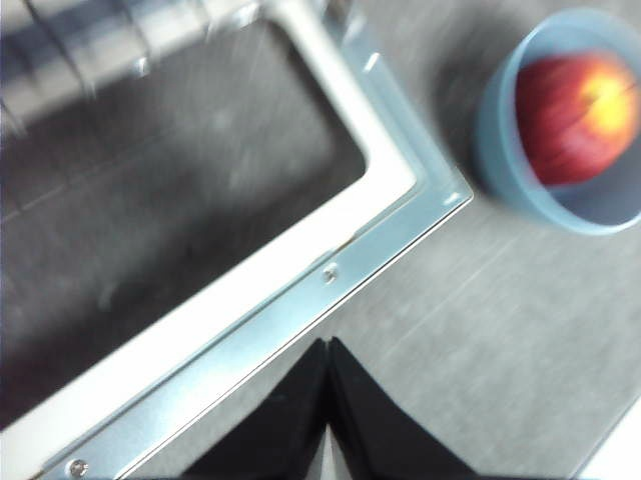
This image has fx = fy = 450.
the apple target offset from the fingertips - 5.0 in right, 2.2 in up, 5.6 in forward
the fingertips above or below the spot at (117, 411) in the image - above
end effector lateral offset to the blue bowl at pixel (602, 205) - 6.4 in right
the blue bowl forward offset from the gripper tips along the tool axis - 6.2 in
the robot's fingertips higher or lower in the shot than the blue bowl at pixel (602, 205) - lower
